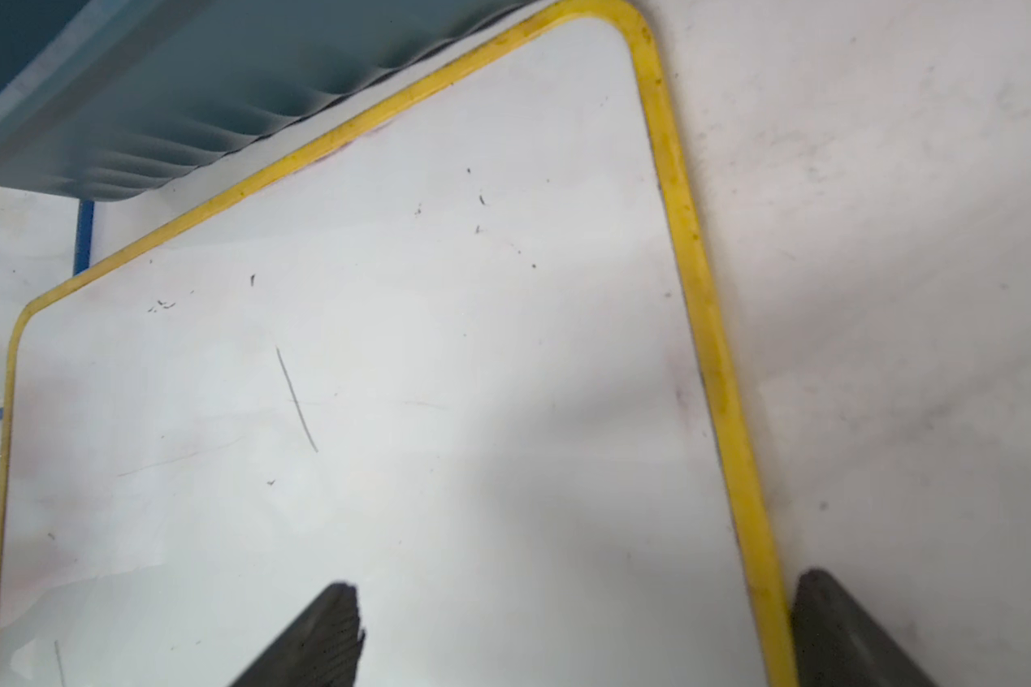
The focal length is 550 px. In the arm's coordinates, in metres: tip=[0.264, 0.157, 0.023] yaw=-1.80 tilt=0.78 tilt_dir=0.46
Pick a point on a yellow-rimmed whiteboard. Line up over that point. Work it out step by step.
Yellow-rimmed whiteboard: pixel (381, 380)
Where the gripper would land: (624, 590)
Error right in the picture ≈ -0.075 m
Error up in the picture ≈ 0.040 m
Picture right, in the arm's axes = (cos(yaw), sin(yaw)) = (cos(-1.80), sin(-1.80)) = (-0.227, -0.974)
Picture up, in the arm's axes = (-sin(yaw), cos(yaw)) = (0.974, -0.227)
Move = error right * picture right + error up * picture up = -0.075 * (-0.227, -0.974) + 0.040 * (0.974, -0.227) = (0.056, 0.064) m
New position = tip + move = (0.264, 0.157) + (0.056, 0.064) = (0.320, 0.221) m
Length of the move = sqrt(0.056^2 + 0.064^2) = 0.085 m
Lined up already (within 0.02 m)? 0.085 >= 0.02, so no
